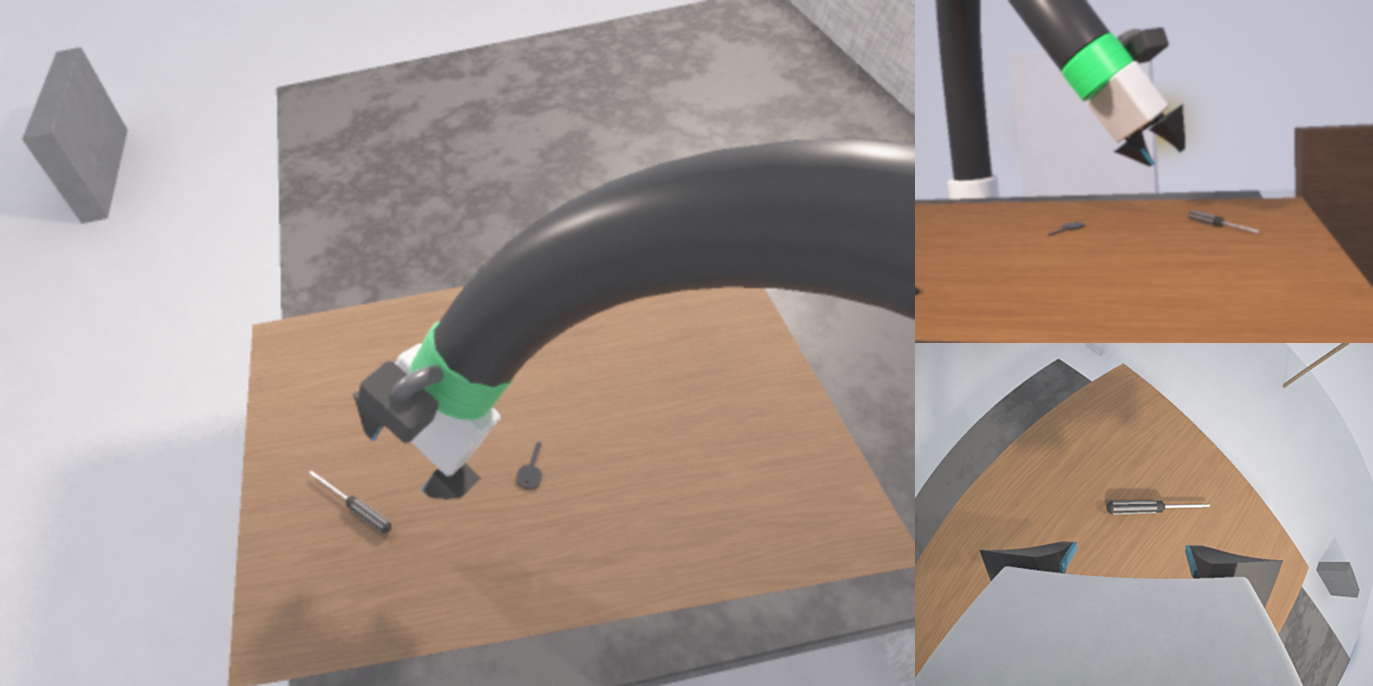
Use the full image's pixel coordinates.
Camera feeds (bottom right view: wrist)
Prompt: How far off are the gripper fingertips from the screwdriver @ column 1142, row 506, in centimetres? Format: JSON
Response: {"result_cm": 8.2}

